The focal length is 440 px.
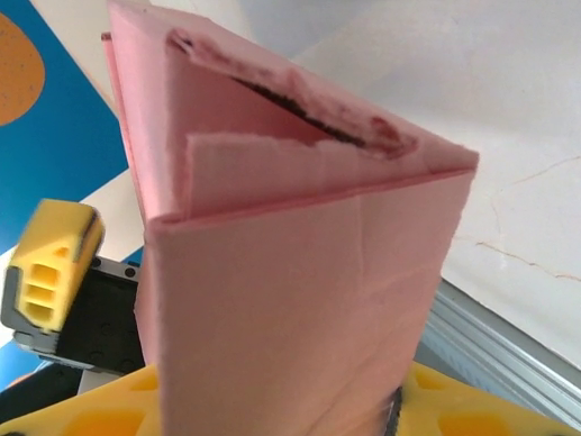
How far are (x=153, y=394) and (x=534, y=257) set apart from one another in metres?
0.20

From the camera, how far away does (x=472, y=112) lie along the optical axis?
183 millimetres

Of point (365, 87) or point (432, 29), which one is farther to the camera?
point (365, 87)

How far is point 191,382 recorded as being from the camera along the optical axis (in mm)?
51

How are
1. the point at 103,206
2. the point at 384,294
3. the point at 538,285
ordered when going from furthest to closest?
1. the point at 103,206
2. the point at 538,285
3. the point at 384,294

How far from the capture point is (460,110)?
189mm

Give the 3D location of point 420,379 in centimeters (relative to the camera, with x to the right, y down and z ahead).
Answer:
(2.4, 3.0, 8.1)

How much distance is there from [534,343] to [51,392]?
0.958 feet

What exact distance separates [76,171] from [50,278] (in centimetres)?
53.2

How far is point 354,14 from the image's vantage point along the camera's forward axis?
0.21m

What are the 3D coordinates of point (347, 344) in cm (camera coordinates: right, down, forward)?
(0.8, 1.8, 6.4)

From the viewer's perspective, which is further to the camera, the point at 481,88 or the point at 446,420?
the point at 481,88

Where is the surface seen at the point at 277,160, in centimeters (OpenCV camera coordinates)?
(-0.2, -0.6, 4.9)

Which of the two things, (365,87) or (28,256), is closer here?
(28,256)

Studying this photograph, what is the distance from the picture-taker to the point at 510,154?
0.588 feet

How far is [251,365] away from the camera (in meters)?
0.06

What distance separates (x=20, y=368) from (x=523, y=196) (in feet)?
2.56

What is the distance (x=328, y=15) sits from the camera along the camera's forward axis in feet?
0.75

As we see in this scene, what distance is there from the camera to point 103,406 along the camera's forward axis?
7.0 centimetres

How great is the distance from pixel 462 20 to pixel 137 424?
16.0 centimetres

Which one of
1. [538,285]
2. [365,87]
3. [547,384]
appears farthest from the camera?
[547,384]

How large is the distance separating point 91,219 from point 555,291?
0.703 ft

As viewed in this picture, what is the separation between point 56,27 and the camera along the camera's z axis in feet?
1.91
